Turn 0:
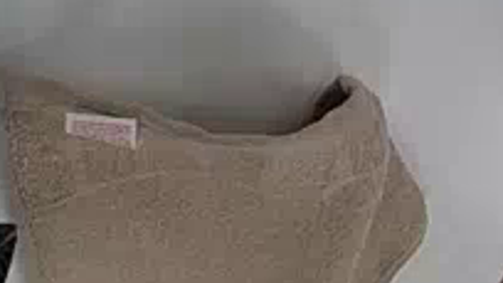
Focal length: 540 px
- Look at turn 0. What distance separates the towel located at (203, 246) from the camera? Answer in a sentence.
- The camera is 31.1 cm from the towel located at (203, 246).
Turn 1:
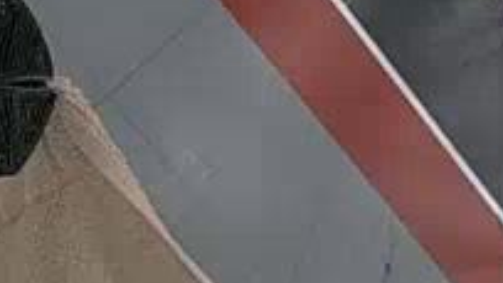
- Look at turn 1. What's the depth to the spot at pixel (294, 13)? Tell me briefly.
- Roughly 251.0 cm from the viewpoint.
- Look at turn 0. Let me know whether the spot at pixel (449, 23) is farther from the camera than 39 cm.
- no
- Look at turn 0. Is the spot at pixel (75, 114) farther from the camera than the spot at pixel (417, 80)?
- no
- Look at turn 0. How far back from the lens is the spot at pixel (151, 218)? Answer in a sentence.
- The camera is 28.2 cm from the spot at pixel (151, 218).
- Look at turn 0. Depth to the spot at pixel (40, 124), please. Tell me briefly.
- Around 21.5 cm.
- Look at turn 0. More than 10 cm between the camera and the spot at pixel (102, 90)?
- yes
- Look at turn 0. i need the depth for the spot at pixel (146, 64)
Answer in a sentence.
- The camera is 23.4 cm from the spot at pixel (146, 64).
